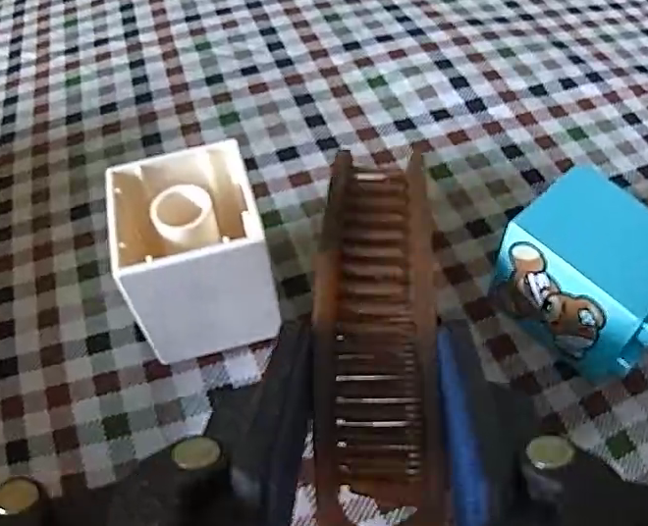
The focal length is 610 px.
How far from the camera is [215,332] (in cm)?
13.6

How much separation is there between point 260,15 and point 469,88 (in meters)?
0.098

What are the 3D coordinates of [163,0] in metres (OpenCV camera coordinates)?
(-0.076, -0.118, 0.250)

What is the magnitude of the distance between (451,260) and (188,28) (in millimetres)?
154

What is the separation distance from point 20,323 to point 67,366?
22 mm

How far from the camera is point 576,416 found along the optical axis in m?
0.133

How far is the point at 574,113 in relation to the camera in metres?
0.197

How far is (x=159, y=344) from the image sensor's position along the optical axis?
0.134 metres

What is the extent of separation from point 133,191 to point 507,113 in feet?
0.433

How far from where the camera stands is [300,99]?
0.676 feet

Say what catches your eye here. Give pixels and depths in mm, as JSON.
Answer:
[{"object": "checked tablecloth", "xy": [490, 28], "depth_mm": 227}, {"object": "brown plastic comb", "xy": [373, 353], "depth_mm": 121}, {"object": "white hollow toy block", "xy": [192, 249], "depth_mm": 121}]

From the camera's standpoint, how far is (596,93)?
203 mm

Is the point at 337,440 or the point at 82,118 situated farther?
the point at 82,118

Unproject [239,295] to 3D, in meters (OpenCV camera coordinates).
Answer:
(-0.018, 0.007, 0.128)

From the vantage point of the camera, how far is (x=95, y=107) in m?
0.208

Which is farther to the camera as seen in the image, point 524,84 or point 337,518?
point 524,84

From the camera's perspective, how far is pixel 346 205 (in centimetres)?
13.9

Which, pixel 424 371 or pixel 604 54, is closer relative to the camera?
pixel 424 371
